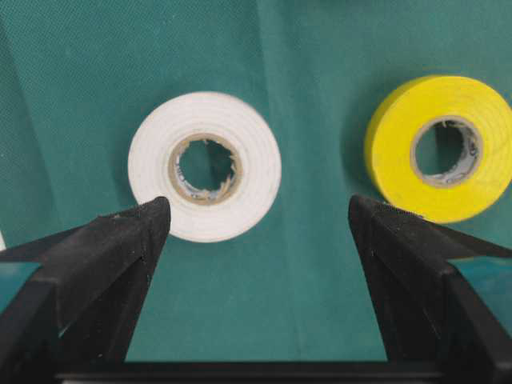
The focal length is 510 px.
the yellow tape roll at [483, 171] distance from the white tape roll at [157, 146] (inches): 6
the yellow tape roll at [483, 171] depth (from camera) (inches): 10
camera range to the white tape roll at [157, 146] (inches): 10
